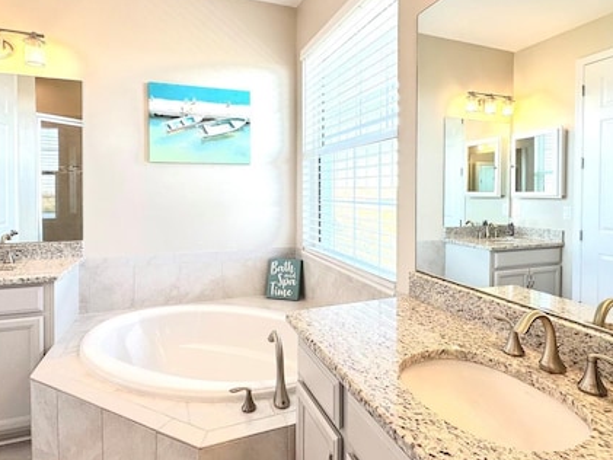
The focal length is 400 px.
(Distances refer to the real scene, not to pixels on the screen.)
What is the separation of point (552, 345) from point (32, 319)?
230cm

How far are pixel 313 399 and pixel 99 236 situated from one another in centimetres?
206

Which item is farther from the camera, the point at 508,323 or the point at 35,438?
the point at 35,438

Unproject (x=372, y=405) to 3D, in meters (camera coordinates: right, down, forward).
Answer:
(0.14, 0.35, 0.85)

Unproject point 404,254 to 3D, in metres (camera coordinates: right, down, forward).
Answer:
(0.44, 0.10, 1.79)

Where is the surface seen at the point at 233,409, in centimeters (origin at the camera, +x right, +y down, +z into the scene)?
(-27, 67, 158)

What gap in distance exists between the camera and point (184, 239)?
9.44ft

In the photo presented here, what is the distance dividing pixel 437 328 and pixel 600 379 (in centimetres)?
48

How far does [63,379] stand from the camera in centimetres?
180

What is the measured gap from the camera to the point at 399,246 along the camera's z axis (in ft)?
5.98

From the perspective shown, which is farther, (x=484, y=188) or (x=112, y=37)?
(x=112, y=37)

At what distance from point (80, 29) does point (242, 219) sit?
5.38ft

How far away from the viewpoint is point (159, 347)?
2554 mm

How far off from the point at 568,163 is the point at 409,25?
955 mm

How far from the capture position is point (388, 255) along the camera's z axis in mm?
2032

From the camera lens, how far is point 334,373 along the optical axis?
106 cm

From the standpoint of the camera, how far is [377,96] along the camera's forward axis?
6.69 ft

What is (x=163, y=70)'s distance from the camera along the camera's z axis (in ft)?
8.85

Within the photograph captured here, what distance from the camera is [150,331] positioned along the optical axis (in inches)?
100

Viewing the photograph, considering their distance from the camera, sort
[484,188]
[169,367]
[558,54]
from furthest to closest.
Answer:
[169,367], [484,188], [558,54]

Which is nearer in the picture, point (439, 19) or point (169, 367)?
point (439, 19)

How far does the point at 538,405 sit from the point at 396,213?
106 centimetres

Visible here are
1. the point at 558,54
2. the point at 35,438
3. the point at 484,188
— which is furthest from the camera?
the point at 35,438
